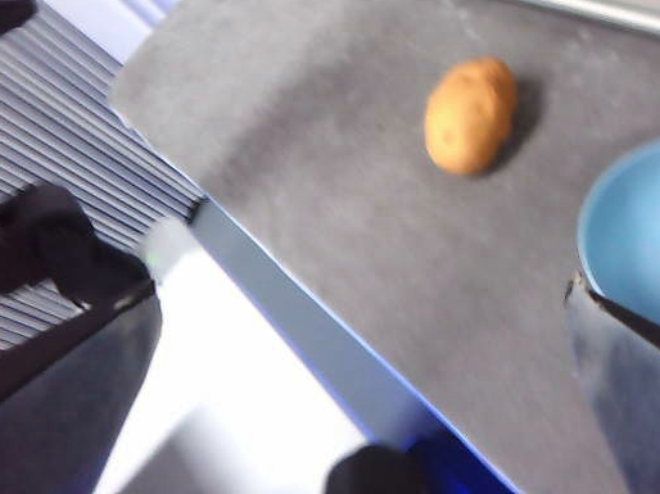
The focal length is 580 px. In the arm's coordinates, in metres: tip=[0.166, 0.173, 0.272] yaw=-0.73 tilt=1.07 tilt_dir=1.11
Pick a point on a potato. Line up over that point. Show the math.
Potato: pixel (469, 114)
Spot straight below the gripper: (567, 486)
Offset right in the picture ≈ -0.012 m
Offset up in the picture ≈ 0.235 m
Picture right, in the arm's axes = (cos(yaw), sin(yaw)) = (cos(-0.73), sin(-0.73)) = (0.745, -0.667)
Picture up, in the arm's axes = (-sin(yaw), cos(yaw)) = (0.667, 0.745)
Move = offset right × picture right + offset up × picture up = -0.012 × (0.745, -0.667) + 0.235 × (0.667, 0.745) = (0.148, 0.183) m
Goal = tip + move = (0.166, 0.173) + (0.148, 0.183) = (0.314, 0.356) m
Distance to move = √(0.148² + 0.183²) = 0.235 m
Lined up already (within 0.02 m)? 0.235 ≥ 0.02, so no
